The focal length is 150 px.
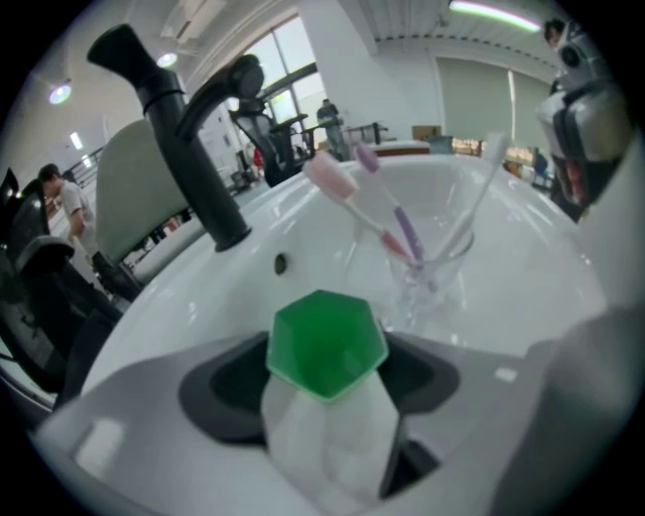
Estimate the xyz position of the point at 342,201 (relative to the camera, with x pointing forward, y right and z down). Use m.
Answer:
(0.094, 0.012, -0.037)

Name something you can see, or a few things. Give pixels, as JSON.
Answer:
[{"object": "black tap", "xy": [192, 162]}, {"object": "green cap", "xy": [325, 344]}, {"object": "white bottle", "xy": [325, 448]}, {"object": "clear glass", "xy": [432, 265]}]

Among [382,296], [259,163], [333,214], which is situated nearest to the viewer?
[382,296]

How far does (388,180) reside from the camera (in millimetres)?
263

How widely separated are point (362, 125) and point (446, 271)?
392.5cm

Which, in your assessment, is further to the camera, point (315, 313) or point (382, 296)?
point (382, 296)

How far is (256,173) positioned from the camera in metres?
3.862

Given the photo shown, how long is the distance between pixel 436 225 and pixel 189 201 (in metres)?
0.358

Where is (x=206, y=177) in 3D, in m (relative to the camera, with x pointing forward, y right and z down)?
(0.103, -0.101, -0.070)

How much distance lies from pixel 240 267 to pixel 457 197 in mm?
338

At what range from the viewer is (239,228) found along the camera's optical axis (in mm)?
139

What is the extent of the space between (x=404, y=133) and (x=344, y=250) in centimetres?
382.1

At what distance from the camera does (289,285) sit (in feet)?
0.477

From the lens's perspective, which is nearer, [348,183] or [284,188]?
[348,183]

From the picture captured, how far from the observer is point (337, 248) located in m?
0.226

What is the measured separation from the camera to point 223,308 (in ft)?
0.303

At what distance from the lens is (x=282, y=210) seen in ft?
0.591

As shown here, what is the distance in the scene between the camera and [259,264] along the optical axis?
12.0 centimetres
